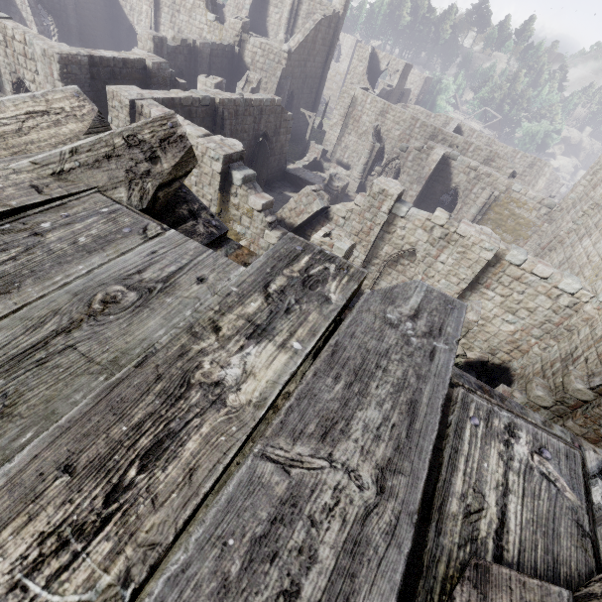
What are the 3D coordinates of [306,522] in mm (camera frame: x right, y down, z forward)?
(18, 654, 930)

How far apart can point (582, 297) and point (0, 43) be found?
2674 centimetres

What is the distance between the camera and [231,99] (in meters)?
16.5

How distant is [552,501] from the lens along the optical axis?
1.17 m

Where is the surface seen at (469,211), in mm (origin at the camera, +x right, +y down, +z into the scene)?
(13507, -7121, 25238)

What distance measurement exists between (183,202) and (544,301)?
15.4 metres

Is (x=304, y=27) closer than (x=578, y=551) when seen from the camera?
No

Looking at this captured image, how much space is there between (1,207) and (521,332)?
17.1 meters

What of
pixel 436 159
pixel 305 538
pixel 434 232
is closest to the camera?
pixel 305 538

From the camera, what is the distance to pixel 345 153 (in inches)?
1255

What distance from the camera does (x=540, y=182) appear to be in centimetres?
3032

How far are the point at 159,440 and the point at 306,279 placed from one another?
3.46 feet

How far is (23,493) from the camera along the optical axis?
0.92 meters

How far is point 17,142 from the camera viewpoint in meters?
2.30

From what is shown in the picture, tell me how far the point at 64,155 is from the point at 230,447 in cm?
217

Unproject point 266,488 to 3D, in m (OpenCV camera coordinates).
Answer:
(-0.11, 0.58, 0.97)

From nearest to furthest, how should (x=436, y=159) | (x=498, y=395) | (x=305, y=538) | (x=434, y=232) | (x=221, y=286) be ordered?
(x=305, y=538)
(x=221, y=286)
(x=498, y=395)
(x=434, y=232)
(x=436, y=159)

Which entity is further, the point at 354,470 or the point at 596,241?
the point at 596,241

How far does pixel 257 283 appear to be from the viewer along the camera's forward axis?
169 cm

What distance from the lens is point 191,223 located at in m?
2.54

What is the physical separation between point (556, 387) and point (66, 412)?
1298 cm

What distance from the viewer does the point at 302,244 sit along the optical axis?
1.98 m

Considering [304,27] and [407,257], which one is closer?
[407,257]
